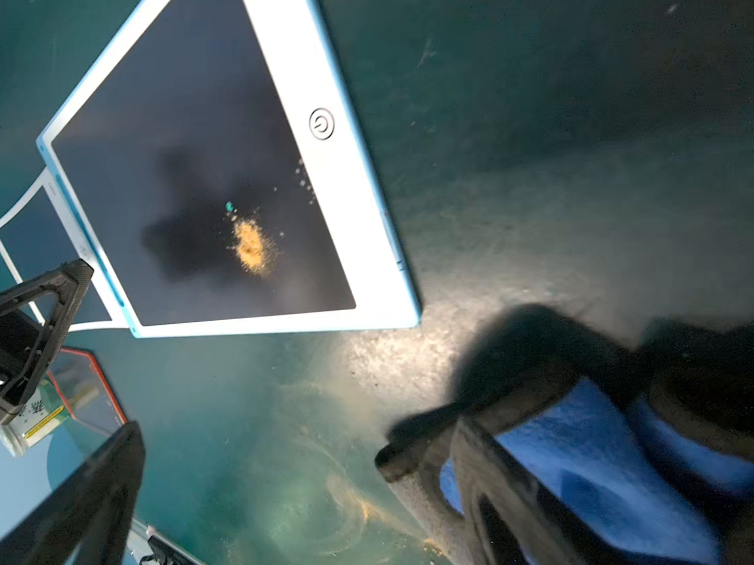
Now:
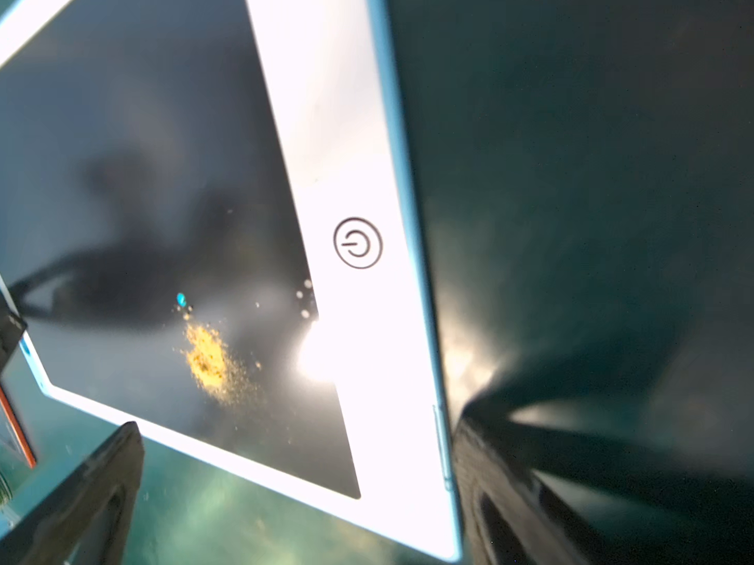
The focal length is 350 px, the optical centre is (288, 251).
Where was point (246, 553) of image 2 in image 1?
[299, 457]
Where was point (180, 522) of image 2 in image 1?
[252, 451]
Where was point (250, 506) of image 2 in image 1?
[297, 416]
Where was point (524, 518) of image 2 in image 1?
on the gripper
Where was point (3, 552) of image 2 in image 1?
on the gripper
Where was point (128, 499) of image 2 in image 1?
on the gripper
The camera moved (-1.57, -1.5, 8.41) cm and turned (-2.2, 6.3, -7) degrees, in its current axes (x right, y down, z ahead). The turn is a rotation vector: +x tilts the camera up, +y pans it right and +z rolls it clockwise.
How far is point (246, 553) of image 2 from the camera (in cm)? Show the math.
Match in image 1: (299, 457)
Lens distortion: small, but non-square pixels can throw off triangulation
Estimated depth ≈ 18.3 cm
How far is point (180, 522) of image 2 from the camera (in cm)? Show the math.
Match in image 1: (252, 451)
Lens distortion: small, but non-square pixels can throw off triangulation
Estimated depth ≈ 21.6 cm
